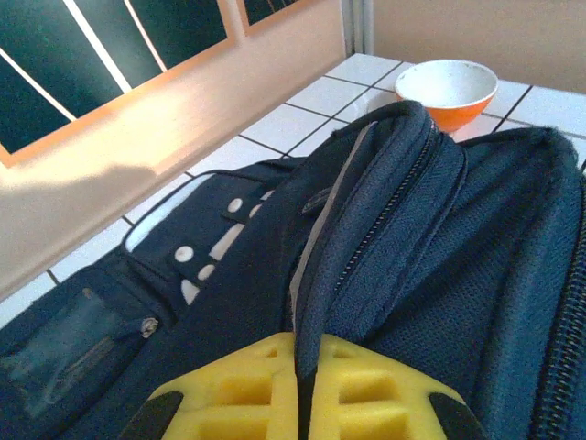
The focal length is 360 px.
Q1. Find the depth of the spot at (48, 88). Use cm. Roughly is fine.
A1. around 38 cm

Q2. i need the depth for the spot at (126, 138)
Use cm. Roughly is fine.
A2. around 46 cm

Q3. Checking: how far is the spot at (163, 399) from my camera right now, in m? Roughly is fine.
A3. around 0.06 m

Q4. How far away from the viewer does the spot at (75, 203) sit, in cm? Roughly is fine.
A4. around 44 cm

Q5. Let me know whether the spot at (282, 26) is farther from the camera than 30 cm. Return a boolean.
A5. true

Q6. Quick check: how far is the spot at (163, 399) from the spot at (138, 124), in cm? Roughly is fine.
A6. around 46 cm

